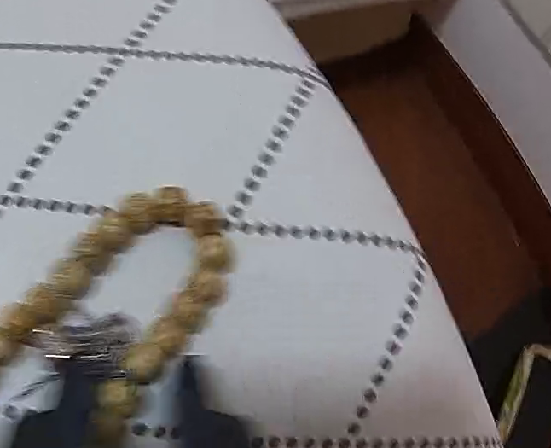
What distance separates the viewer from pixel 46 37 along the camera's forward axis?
154mm

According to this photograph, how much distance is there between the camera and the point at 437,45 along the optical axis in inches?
28.66

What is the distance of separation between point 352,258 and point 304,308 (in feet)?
0.07

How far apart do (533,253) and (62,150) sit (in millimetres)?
727

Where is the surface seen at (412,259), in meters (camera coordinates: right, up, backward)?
(0.041, -0.010, -0.154)

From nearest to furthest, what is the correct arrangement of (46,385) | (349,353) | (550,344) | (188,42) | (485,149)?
(46,385)
(349,353)
(188,42)
(550,344)
(485,149)

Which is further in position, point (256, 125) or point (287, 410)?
point (256, 125)

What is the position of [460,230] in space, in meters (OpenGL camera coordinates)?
(0.261, -0.008, -0.705)

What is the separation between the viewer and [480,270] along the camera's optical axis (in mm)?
691

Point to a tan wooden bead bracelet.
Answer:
[81,308]

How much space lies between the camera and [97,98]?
14.9cm

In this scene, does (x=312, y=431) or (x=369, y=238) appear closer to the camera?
(x=312, y=431)

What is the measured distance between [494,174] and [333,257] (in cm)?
66.8

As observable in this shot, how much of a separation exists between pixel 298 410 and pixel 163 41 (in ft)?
0.39

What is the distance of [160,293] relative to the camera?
0.432 ft

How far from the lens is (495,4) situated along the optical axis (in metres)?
0.61

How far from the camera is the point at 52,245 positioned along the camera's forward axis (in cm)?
12.9

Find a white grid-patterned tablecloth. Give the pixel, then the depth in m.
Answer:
(98, 18), 0.162 m

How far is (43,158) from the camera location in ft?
0.45
